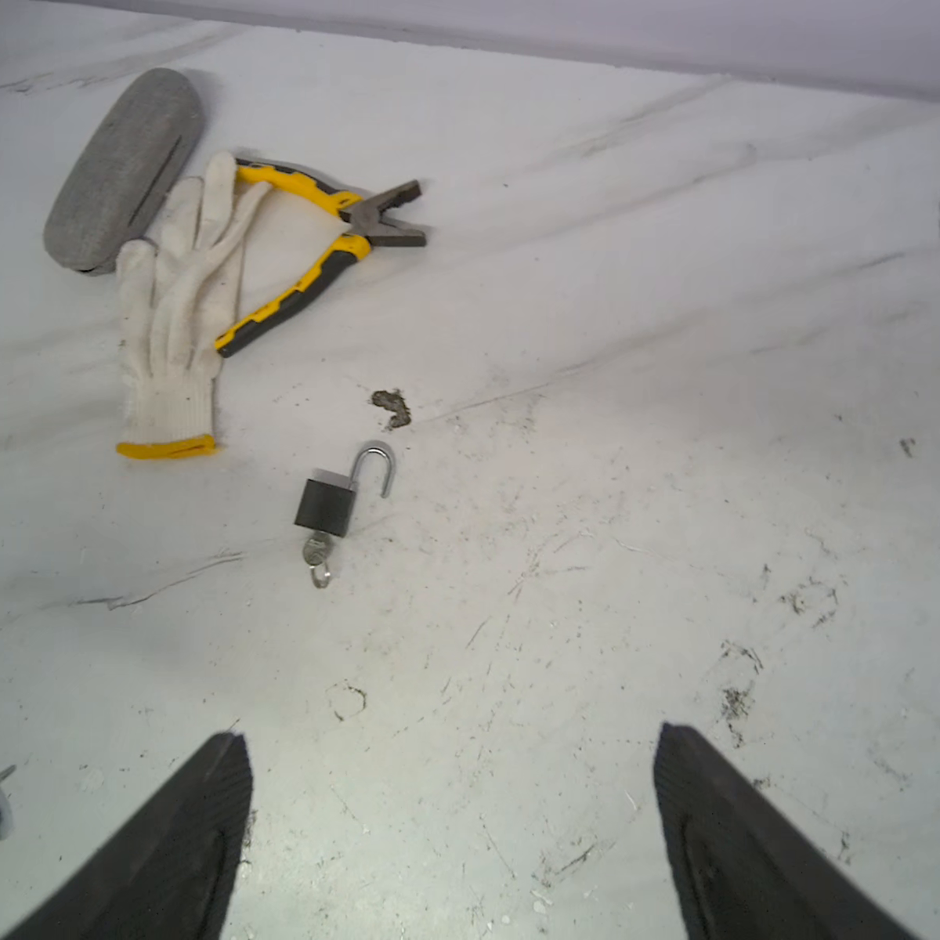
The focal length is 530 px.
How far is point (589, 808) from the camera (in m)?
0.280
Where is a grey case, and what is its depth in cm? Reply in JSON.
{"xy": [139, 148], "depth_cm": 38.1}
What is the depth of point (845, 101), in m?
0.350
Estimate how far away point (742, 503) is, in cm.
30.4
